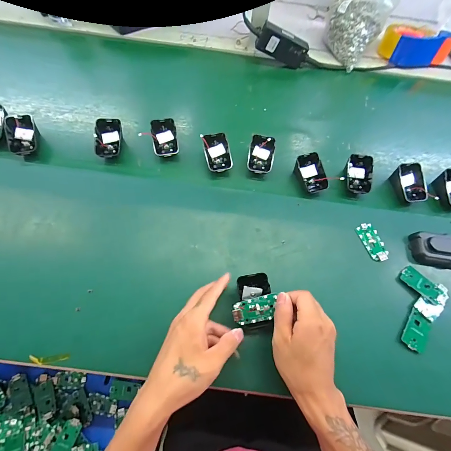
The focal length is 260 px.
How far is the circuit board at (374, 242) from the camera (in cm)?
42.6
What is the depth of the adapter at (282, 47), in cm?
59.4
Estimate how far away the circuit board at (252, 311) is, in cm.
34.7
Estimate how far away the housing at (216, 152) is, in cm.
46.9
